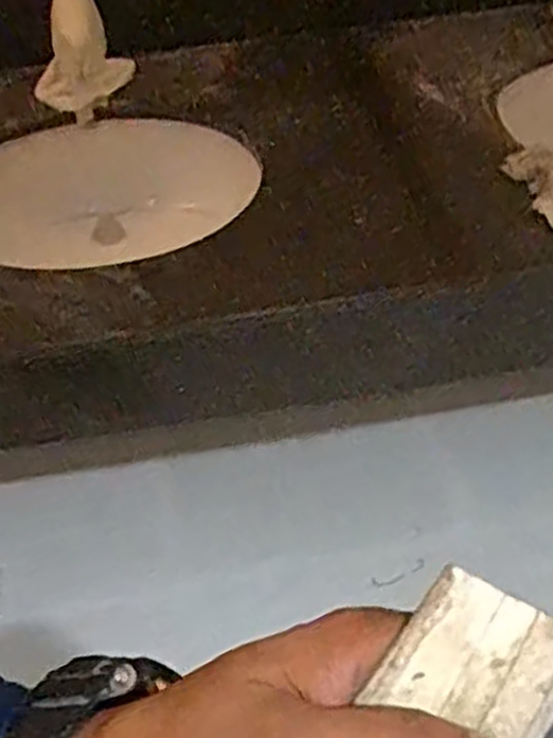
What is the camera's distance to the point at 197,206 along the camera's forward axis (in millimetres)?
1338

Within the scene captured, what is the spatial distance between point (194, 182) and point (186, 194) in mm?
22

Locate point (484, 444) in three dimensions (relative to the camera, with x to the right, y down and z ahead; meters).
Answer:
(0.494, 0.184, 2.040)

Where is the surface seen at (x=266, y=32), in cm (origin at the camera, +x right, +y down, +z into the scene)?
(-1.8, -49.3, 127.5)

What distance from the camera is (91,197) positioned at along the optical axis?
4.362ft

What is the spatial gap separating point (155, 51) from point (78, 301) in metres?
0.444

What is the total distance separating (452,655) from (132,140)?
3.828ft

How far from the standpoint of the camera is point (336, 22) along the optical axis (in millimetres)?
1352

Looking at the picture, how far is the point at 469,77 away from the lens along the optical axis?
141.1cm

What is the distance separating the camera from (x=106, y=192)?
1326mm

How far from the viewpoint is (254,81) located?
129.2 centimetres

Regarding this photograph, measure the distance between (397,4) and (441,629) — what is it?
1.292 meters

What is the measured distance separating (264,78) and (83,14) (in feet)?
0.934

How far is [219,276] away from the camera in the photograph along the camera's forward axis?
107.7 centimetres

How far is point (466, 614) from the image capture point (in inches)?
9.10

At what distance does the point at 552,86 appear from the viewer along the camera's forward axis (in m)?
1.411

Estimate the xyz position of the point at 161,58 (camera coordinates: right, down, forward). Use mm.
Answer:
(-171, -453, 1259)
